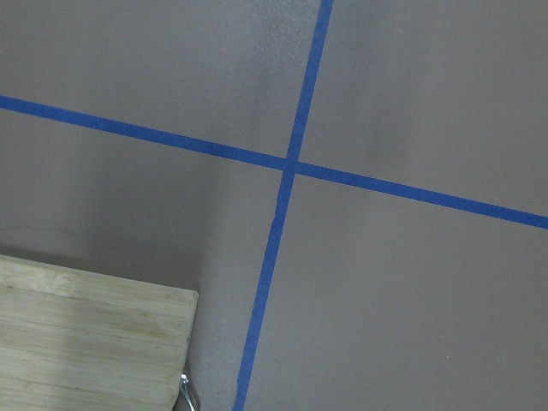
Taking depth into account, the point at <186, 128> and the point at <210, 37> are 7.7 cm apart.
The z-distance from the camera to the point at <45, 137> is 31.3 cm.
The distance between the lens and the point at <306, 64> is 32.7 cm.
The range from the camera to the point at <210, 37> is 32.1 cm.
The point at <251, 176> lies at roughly 32.4 cm from the camera.
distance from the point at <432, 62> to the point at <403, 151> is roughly 8.0 cm
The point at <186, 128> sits 32.1 cm from the camera.
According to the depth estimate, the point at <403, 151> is 33.3 cm from the camera.
